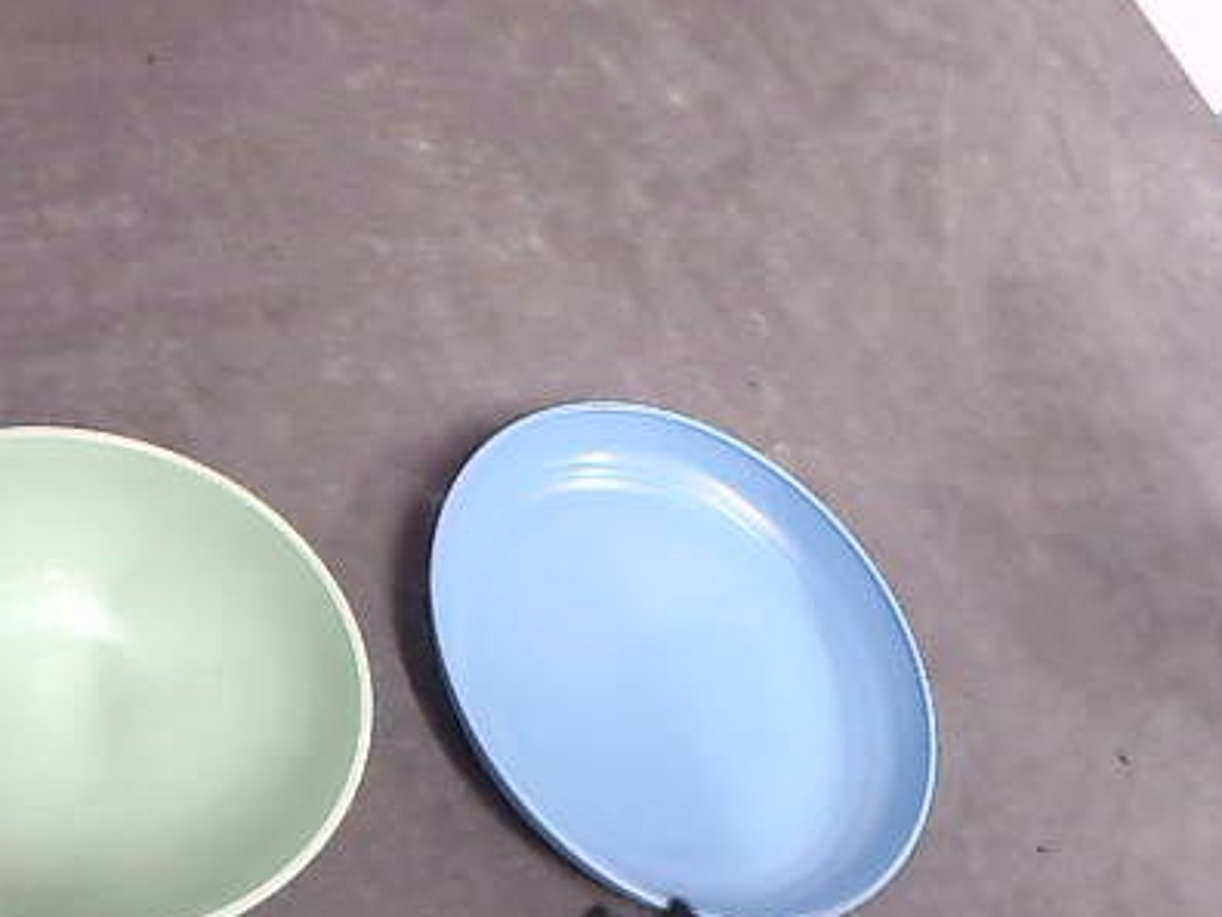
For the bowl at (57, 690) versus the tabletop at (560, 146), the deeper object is the tabletop.
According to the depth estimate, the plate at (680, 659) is 49.2 centimeters from the camera.
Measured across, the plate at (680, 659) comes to 19.7 centimeters.
